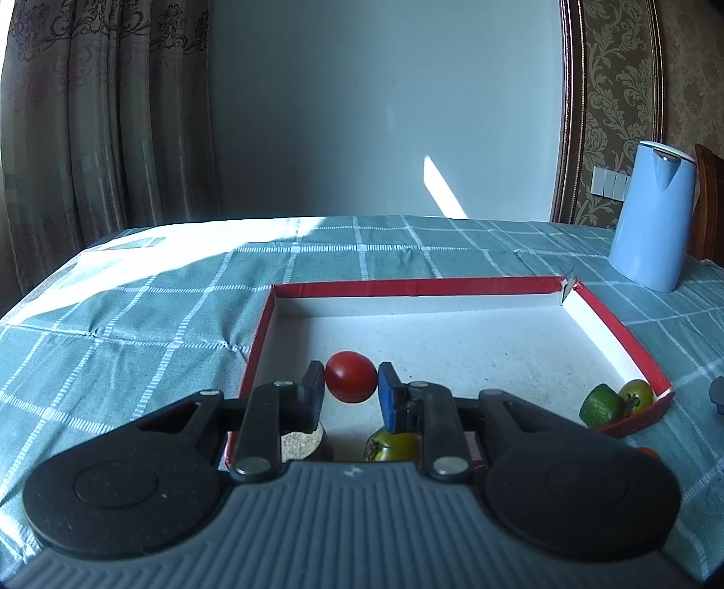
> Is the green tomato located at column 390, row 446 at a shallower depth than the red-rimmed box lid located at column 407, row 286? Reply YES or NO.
YES.
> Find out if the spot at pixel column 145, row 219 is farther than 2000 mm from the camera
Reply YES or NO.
NO.
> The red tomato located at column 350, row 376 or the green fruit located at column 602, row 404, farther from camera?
The green fruit, I'd say.
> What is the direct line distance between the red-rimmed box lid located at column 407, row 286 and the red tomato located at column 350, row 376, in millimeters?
Best guess: 183 mm.
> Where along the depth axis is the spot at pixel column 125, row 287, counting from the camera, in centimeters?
Around 35.2 cm.
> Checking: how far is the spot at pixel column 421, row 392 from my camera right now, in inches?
Estimated at 4.0 in.
